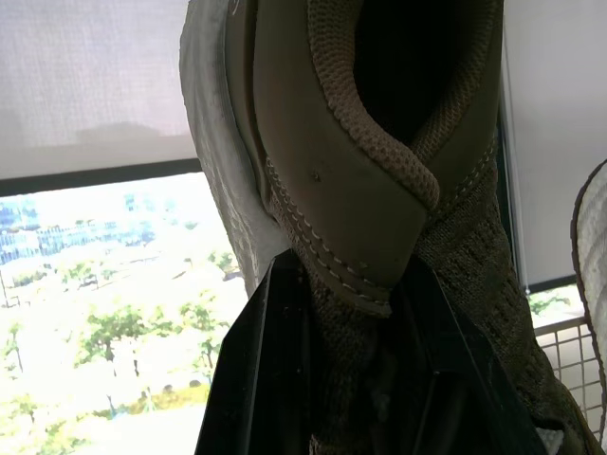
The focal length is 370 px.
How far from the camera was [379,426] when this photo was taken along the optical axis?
72 mm

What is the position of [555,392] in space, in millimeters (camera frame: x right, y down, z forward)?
(64, 43, 96)

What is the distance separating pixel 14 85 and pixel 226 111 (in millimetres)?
818

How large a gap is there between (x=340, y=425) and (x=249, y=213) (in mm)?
55

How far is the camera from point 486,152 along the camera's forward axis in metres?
0.08

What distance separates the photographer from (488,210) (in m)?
0.09

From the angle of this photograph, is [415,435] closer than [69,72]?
Yes

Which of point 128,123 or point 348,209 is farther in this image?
point 128,123

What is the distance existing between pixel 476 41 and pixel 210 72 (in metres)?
0.07

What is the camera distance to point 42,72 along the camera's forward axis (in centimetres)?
69.5

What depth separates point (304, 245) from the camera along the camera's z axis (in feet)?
0.23

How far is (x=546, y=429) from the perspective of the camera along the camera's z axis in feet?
0.28

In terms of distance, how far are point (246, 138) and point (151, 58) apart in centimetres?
79.4

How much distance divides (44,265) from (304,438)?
0.90 m

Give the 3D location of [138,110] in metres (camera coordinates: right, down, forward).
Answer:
(-0.342, -0.241, 0.759)

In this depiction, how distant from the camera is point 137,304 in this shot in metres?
0.84

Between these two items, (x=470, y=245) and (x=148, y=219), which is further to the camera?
(x=148, y=219)

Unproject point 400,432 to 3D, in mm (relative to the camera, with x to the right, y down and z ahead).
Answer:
(17, 38, 69)

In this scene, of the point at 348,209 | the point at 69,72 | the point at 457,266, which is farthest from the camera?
the point at 69,72

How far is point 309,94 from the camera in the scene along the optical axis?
0.206 feet

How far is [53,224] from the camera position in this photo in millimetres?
762

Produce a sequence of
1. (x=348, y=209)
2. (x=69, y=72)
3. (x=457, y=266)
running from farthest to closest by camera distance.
(x=69, y=72) > (x=457, y=266) > (x=348, y=209)

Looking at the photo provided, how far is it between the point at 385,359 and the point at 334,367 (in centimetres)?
1.0
